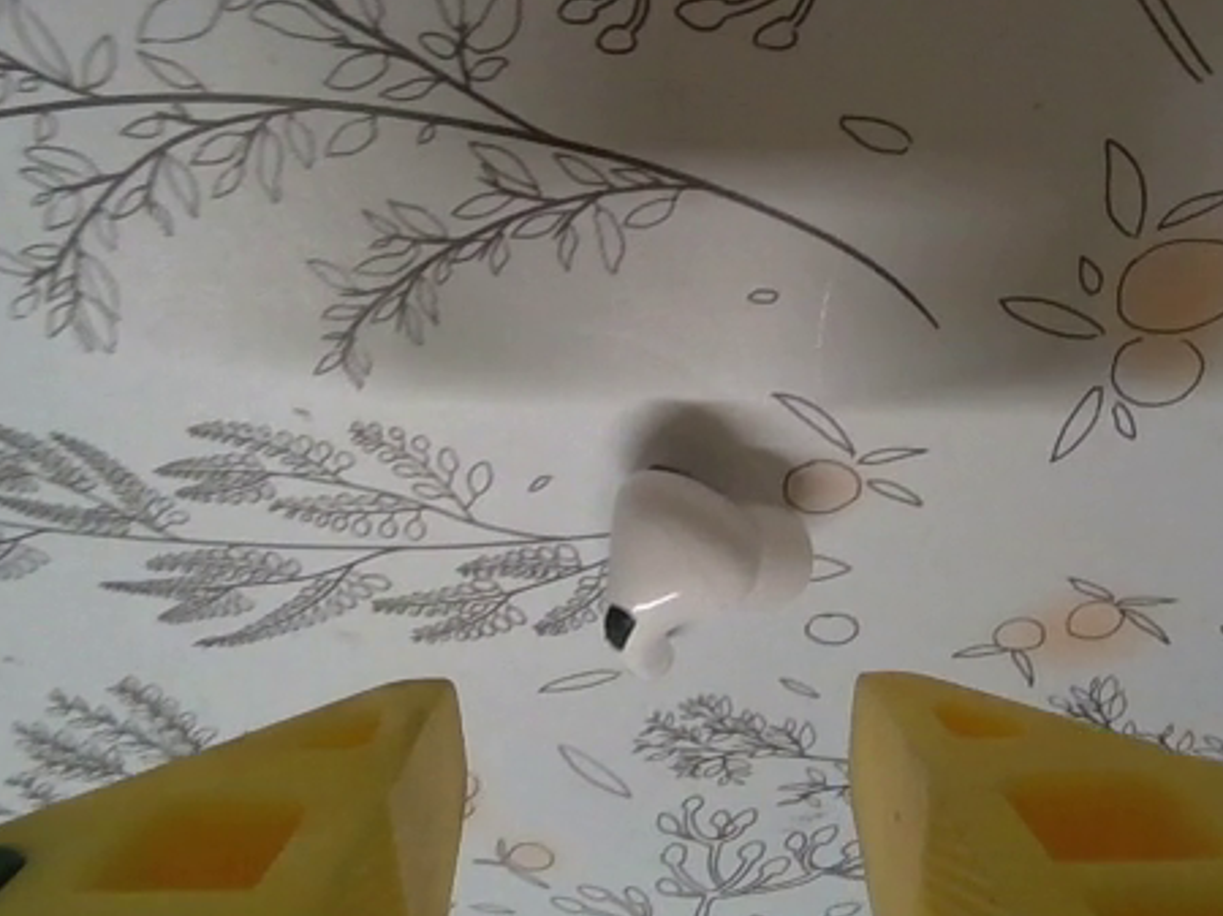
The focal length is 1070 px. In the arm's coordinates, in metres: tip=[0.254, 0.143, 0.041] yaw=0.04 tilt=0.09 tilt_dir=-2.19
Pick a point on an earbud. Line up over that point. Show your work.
Earbud: pixel (699, 553)
Where the gripper would land: (663, 578)
Gap right in the image ≈ 0.003 m
Gap up in the image ≈ 0.002 m
Image right, in the arm's axes = (cos(yaw), sin(yaw)) = (cos(0.04), sin(0.04)) = (0.999, 0.040)
Image up, in the arm's axes = (-sin(yaw), cos(yaw)) = (-0.040, 0.999)
Move = gap right × image right + gap up × image up = 0.003 × (0.999, 0.040) + 0.002 × (-0.040, 0.999) = (0.003, 0.002) m
Target = tip + move = (0.254, 0.143) + (0.003, 0.002) = (0.257, 0.145) m
Distance to move = √(0.003² + 0.002²) = 0.004 m
Lined up before the move (within 0.02 m)? 0.004 < 0.02, so yes
